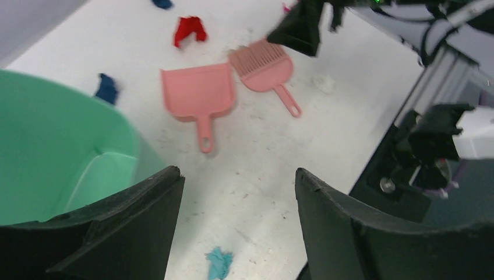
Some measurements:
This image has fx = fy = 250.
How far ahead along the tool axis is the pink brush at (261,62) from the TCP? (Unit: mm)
approximately 398mm
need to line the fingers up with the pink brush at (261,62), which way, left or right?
right
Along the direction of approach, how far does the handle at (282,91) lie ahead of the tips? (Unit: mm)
approximately 340mm
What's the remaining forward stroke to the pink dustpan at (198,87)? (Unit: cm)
approximately 33.8cm
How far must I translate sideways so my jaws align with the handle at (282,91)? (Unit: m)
0.078m right
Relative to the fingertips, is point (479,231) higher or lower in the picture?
lower
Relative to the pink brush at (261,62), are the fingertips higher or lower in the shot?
lower
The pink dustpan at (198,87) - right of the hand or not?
no
